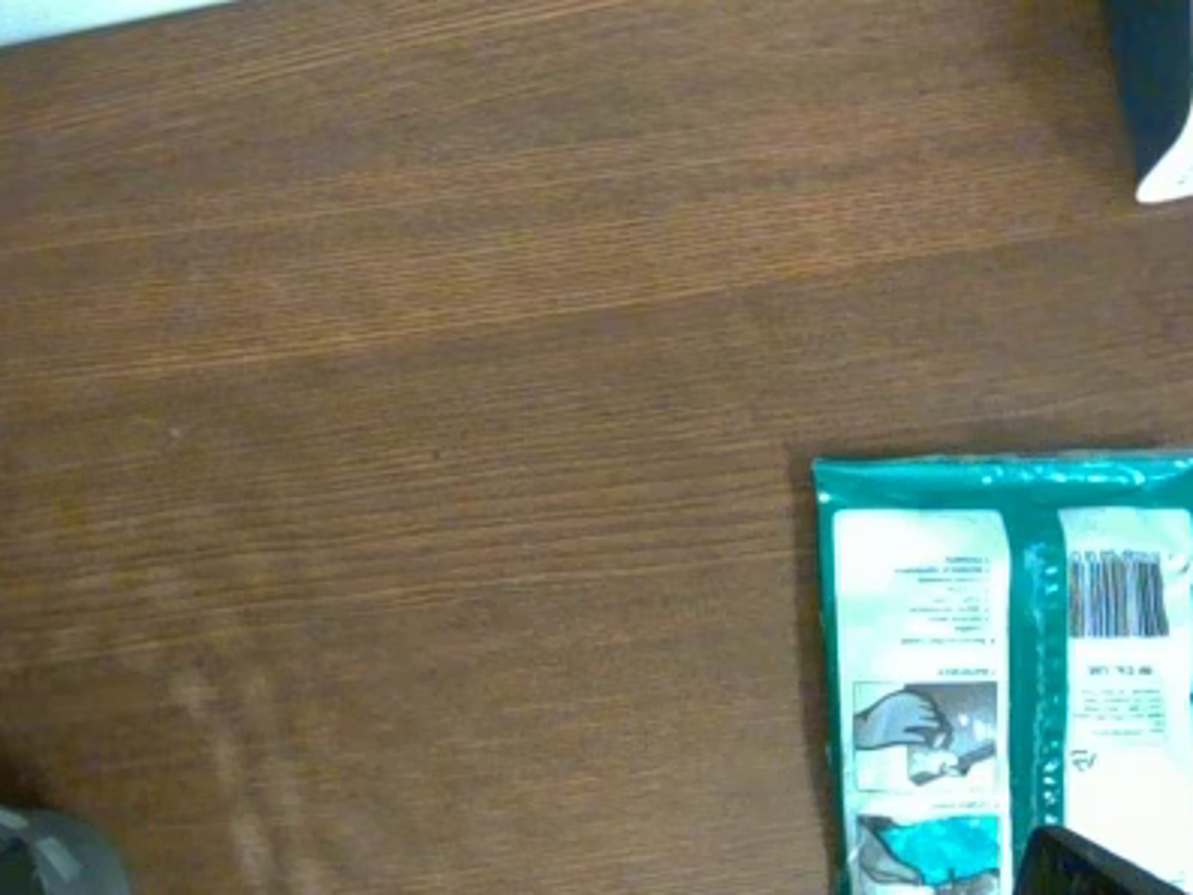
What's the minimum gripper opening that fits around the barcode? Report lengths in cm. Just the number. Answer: 3.3
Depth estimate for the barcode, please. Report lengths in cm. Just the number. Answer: 34.7
